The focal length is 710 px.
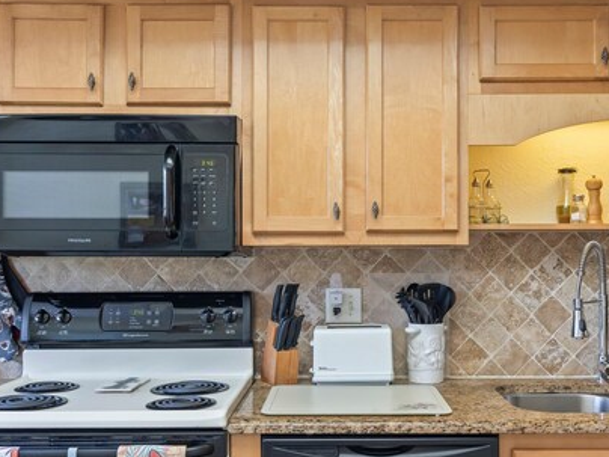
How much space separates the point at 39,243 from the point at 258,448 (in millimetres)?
908

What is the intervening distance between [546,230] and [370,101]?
71 cm

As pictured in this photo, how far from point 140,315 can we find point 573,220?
150 centimetres

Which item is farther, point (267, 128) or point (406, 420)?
point (267, 128)

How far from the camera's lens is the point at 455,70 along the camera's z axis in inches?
85.8

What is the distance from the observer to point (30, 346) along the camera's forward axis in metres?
2.44

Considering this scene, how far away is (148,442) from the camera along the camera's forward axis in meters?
1.84

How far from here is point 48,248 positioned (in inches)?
85.4

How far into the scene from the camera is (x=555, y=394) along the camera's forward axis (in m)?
2.30

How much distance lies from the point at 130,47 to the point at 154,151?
13.6 inches

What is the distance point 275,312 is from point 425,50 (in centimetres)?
98

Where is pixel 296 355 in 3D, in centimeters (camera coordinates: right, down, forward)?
(-3, 43, 238)

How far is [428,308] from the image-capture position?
2.32 meters

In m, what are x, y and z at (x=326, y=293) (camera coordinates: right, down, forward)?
(0.08, 0.23, 2.47)

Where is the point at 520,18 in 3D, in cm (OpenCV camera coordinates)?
(67, -65, 218)

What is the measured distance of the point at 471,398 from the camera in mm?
2097

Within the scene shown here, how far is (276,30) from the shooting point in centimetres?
222

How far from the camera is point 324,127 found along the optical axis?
7.21 ft

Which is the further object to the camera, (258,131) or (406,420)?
(258,131)

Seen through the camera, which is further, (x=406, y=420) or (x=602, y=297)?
(x=602, y=297)

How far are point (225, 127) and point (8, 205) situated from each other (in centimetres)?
69
